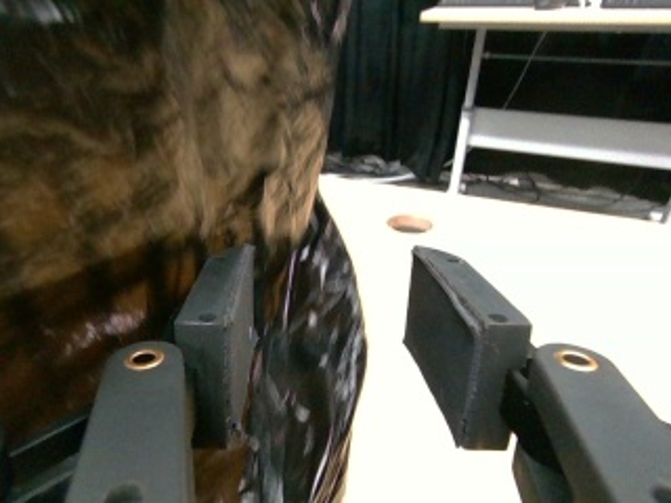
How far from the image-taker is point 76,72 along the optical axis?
7.3 centimetres

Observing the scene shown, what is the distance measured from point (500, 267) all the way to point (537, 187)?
1.732 metres

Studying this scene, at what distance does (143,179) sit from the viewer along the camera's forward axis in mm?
91

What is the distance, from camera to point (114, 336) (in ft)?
0.306

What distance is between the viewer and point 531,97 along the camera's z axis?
5.883 ft

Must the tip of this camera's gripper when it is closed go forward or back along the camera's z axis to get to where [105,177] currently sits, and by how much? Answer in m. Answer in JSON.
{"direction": "back", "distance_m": 0.029}

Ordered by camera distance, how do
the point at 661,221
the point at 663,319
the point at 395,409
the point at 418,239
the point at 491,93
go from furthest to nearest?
the point at 491,93 > the point at 661,221 > the point at 418,239 > the point at 663,319 > the point at 395,409

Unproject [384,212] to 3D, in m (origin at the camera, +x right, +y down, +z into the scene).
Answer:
(0.053, -0.042, 0.506)

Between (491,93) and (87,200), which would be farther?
(491,93)

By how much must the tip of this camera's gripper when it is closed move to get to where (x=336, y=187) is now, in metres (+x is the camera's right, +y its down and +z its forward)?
(0.002, -0.085, 0.449)

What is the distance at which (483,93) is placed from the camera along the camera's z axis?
1831 millimetres

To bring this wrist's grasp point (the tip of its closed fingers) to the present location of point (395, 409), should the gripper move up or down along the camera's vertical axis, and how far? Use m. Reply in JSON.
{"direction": "down", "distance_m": 0.092}

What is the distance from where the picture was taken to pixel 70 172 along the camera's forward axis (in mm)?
78

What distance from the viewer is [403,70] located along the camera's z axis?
199.7 cm

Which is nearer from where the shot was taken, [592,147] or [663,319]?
[663,319]

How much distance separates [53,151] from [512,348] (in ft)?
0.272

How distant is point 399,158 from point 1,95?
218.5 centimetres

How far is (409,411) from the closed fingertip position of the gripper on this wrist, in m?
0.203

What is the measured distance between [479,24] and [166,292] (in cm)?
141.5

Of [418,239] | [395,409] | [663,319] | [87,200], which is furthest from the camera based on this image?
[418,239]

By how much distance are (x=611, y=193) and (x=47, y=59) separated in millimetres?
2185

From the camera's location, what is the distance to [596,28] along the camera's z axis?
1212 mm

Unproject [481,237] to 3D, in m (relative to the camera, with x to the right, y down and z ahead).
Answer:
(0.142, -0.013, 0.463)

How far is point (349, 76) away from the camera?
208.5 centimetres

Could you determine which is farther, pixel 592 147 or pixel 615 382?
pixel 592 147

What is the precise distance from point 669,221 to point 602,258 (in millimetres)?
1504

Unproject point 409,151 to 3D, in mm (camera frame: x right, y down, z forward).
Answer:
(335, -456, 2124)
